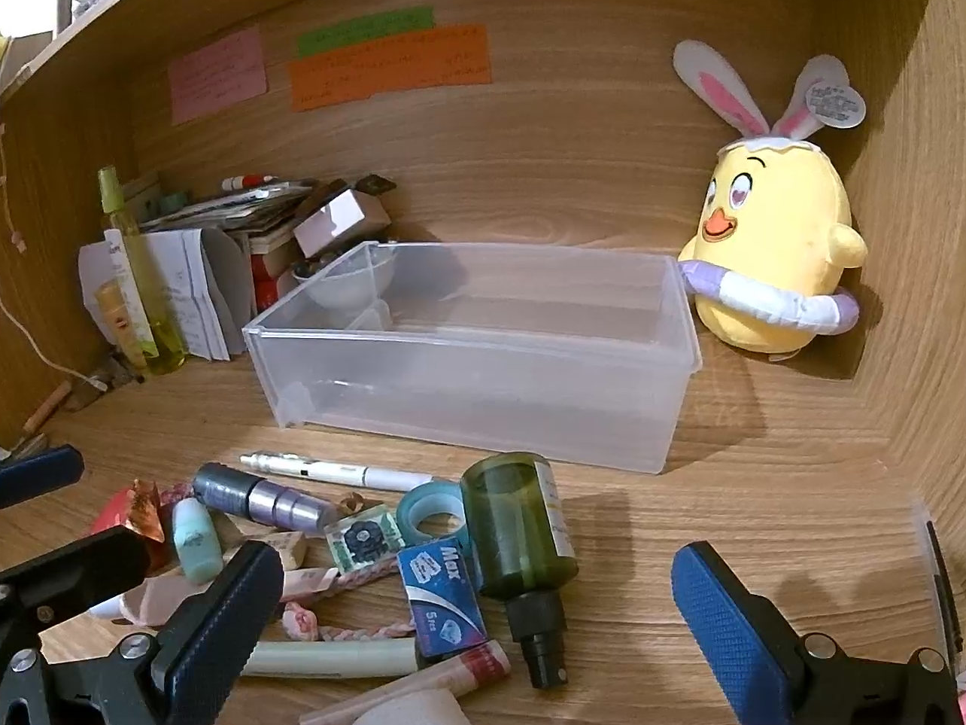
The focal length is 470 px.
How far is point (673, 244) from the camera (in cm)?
40.8
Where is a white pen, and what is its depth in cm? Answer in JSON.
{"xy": [334, 473], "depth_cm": 25.2}
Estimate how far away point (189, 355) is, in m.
0.419
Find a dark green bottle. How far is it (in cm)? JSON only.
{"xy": [510, 493], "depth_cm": 18.2}
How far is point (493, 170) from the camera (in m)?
0.402
